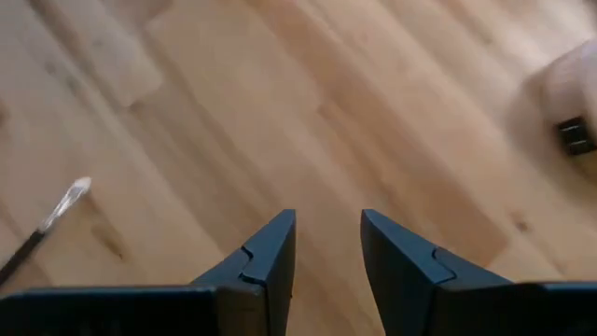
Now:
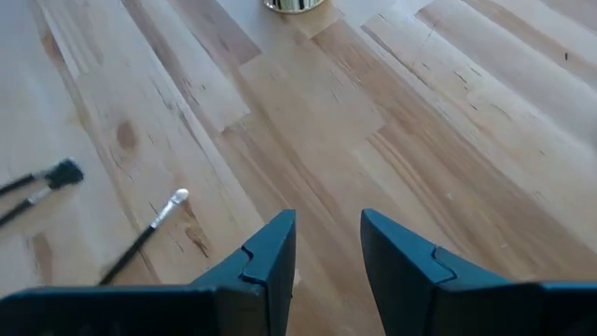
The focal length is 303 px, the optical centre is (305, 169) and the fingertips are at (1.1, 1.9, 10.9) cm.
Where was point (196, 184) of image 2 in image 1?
[100, 172]
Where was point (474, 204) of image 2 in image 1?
[407, 188]
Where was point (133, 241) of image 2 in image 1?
[16, 247]
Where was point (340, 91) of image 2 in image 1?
[274, 60]
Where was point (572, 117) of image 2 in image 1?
[491, 101]
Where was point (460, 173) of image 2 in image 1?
[396, 156]
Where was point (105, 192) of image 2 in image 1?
out of view
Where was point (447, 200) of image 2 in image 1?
[383, 184]
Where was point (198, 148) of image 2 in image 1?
[98, 127]
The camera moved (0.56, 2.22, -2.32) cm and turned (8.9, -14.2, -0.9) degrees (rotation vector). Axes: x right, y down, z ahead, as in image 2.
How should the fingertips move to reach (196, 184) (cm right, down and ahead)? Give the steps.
Same point in image 1: (100, 172)
Lens distortion: small
Corrected for the turn = (100, 172) rotated by (-8.9, 14.2, 0.9) degrees = (193, 214)
Parallax in y = 214 - 184 = 30 px
Pixels from centre = 214 - 169 = 45 px
Depth = (focal length * move down - pixels from centre * move ahead) / parallax = (303 * 2.22 - 45 * (-2.32)) / 30 = (672.66 - (-104.4)) / 30 = 777.06 / 30 = 25.9 cm
Right of the camera = (x - centre x) * depth / focal length = (196 - 305) * 25.9 / 303 = -9.3 cm
Down from the camera = (y - centre y) * depth / focal length = (184 - 169) * 25.9 / 303 = 1.3 cm
From the fingertips = (right, down, depth) - fingertips = (-9.3, 1.3, 25.9) - (1.1, 1.9, 10.9) = (-10.4, -0.6, 15.0) cm
Is that point where the fingertips would close? no
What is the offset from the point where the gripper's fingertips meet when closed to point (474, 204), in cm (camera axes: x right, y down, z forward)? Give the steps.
Same point in image 1: (407, 188)
Lens distortion: small
Corrected for the turn = (407, 188) rotated by (-8.9, 14.2, 0.9) degrees = (504, 245)
Parallax in y = 245 - 204 = 41 px
Pixels from centre = 245 - 169 = 76 px
Depth = (focal length * move down - pixels from centre * move ahead) / parallax = (303 * 2.22 - 76 * (-2.32)) / 41 = (672.66 - (-176.32)) / 41 = 848.98 / 41 = 20.7 cm
Right of the camera = (x - centre x) * depth / focal length = (474 - 305) * 20.7 / 303 = 11.5 cm
Down from the camera = (y - centre y) * depth / focal length = (204 - 169) * 20.7 / 303 = 2.4 cm
From the fingertips = (right, down, depth) - fingertips = (11.5, 2.4, 20.7) - (1.1, 1.9, 10.9) = (10.4, 0.5, 9.8) cm
Is that point where the fingertips would close? no
